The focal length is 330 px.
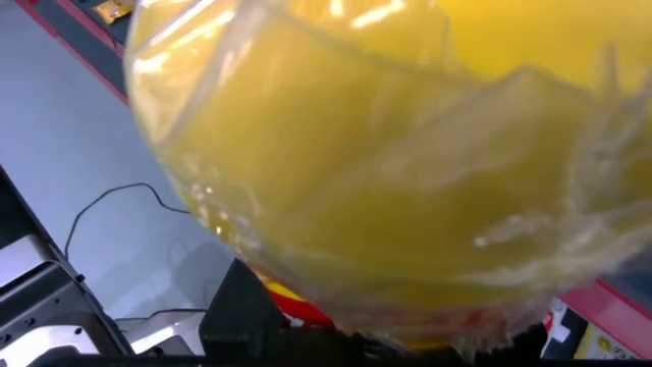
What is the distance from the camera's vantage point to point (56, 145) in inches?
55.25

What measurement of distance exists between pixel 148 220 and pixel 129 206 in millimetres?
101

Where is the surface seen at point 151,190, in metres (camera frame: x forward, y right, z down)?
(1.321, -0.686, 0.022)

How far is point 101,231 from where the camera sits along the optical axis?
1.256m

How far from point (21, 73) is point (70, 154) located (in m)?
0.550

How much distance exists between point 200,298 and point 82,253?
0.483m

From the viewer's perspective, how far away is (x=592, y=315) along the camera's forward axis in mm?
292

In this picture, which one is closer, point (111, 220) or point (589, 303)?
point (589, 303)

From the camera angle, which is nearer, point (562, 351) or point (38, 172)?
point (562, 351)

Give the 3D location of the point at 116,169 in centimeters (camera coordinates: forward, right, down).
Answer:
(135.7, -84.7, -6.0)

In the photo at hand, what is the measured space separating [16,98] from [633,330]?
2.098 metres

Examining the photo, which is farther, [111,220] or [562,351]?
[111,220]

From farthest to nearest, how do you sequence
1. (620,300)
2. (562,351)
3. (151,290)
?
1. (151,290)
2. (562,351)
3. (620,300)

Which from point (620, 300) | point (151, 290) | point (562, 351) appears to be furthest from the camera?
point (151, 290)

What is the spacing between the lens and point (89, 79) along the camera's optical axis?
5.062 ft

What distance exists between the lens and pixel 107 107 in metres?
1.480

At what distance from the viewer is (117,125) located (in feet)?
4.726

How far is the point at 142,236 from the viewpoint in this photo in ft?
4.095

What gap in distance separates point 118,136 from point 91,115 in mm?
181

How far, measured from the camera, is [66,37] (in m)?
1.527

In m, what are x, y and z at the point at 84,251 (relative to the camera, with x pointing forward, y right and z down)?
(1.225, -0.883, 0.243)

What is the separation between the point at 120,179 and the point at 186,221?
0.340 metres

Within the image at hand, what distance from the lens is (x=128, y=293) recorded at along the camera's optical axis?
3.828 feet
